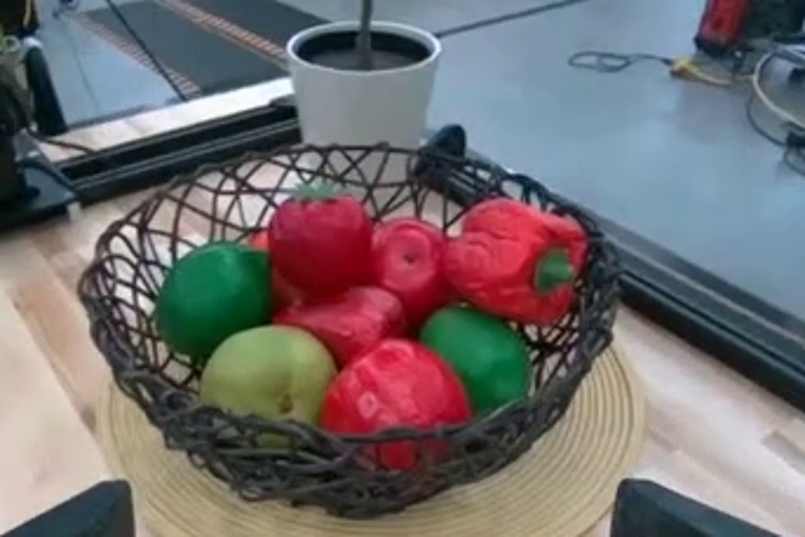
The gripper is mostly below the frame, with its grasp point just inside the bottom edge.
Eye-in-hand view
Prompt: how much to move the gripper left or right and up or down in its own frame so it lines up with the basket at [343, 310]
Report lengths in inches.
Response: 0.4 in to the right, 2.6 in down.

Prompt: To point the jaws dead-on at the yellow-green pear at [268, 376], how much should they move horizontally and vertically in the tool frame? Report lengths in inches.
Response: 1.3 in to the left, 3.6 in down.

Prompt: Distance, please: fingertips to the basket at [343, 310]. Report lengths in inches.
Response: ~14.2 in.

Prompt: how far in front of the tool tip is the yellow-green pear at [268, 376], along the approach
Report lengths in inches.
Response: ~12.0 in.

